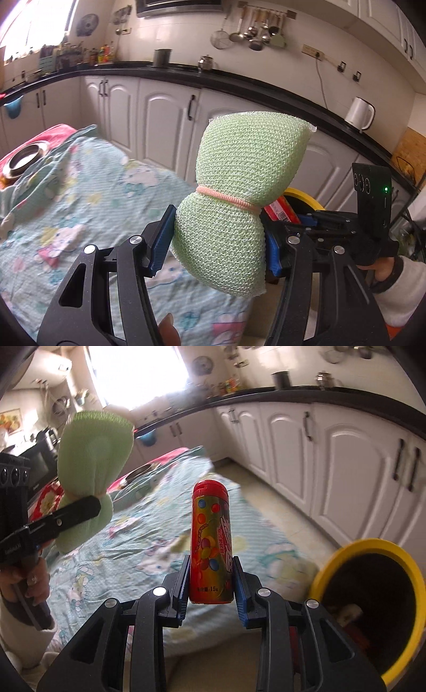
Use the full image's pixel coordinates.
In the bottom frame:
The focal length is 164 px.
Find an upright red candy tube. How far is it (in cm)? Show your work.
Position in the image: (210, 542)
Endpoints: (190, 541), (231, 542)
Span in the image = √((231 − 190)² + (542 − 541)²) = 41 px
Physical span ≈ 2.7 cm
Distance = focal length × physical span ÷ span in the image = 164 × 2.7 ÷ 41 = 10.8 cm
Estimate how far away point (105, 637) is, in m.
0.041
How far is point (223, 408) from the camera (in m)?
1.153
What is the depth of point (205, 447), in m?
1.580
